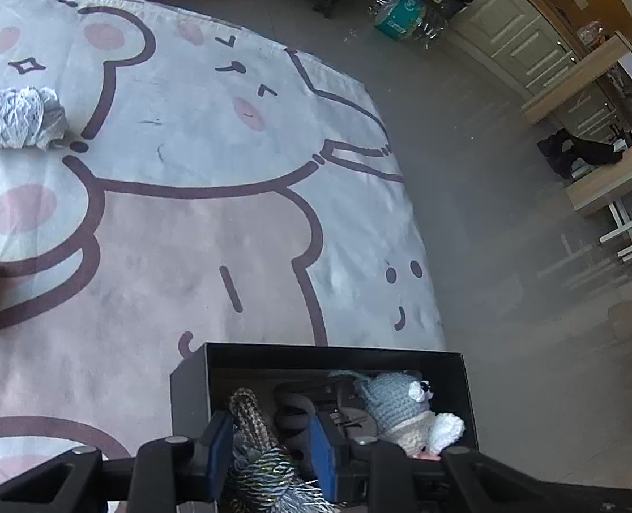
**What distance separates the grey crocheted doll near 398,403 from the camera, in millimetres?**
263 millimetres.

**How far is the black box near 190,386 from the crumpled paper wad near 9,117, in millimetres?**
221 millimetres.

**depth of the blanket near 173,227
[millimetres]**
291 millimetres.

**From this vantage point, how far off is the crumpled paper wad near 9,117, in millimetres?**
221 millimetres.

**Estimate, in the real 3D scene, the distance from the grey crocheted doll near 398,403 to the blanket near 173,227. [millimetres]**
198 millimetres.

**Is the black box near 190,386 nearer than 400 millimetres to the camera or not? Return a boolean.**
True

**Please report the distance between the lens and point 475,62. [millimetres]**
1822 millimetres.

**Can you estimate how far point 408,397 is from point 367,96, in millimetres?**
427 millimetres.

